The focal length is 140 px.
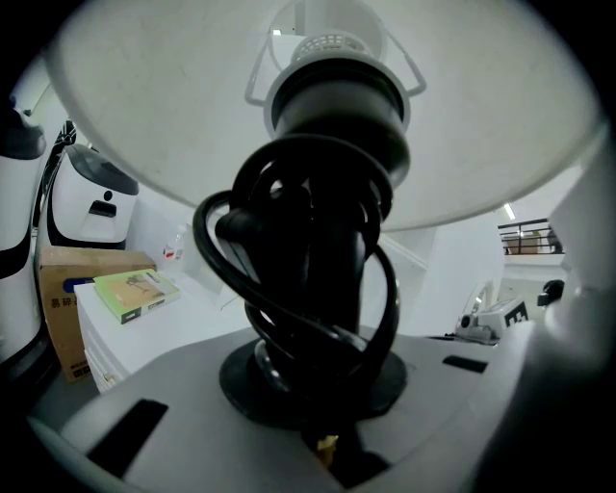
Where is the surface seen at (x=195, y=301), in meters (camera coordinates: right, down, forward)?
(-0.410, 0.205, 0.437)

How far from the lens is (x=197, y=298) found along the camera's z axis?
461 millimetres

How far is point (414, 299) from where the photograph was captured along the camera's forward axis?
0.52 metres

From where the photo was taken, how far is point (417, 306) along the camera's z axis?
0.51 meters

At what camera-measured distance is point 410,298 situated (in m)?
0.55

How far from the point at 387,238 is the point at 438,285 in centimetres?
35.0

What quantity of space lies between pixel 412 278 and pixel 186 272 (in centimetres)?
105.1

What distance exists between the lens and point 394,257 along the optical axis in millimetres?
604

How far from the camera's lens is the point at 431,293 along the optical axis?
0.51 meters

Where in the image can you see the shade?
(173,106)

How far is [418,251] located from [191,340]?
92.9 centimetres

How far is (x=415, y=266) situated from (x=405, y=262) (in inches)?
1.81

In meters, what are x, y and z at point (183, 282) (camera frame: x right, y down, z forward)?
(-0.513, 0.150, 0.483)

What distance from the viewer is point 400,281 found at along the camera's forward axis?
64.8 centimetres

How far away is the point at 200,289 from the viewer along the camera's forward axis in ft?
1.71
